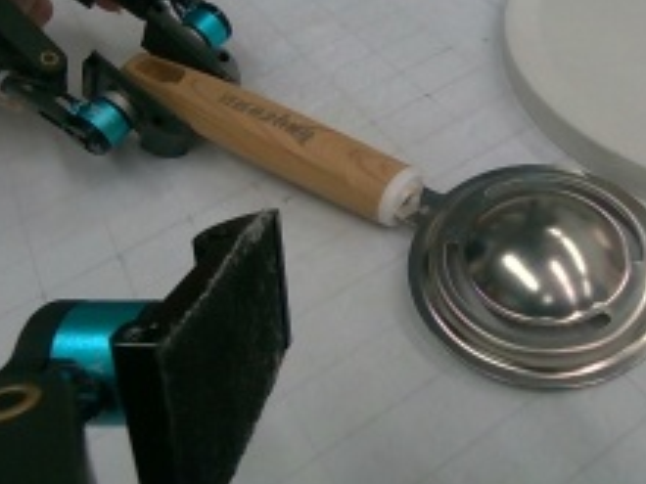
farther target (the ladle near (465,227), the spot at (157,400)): the ladle near (465,227)
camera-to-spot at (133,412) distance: 70 mm
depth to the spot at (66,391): 68 mm
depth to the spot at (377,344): 171 mm
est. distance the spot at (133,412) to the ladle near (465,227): 124 mm
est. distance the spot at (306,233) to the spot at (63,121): 88 mm
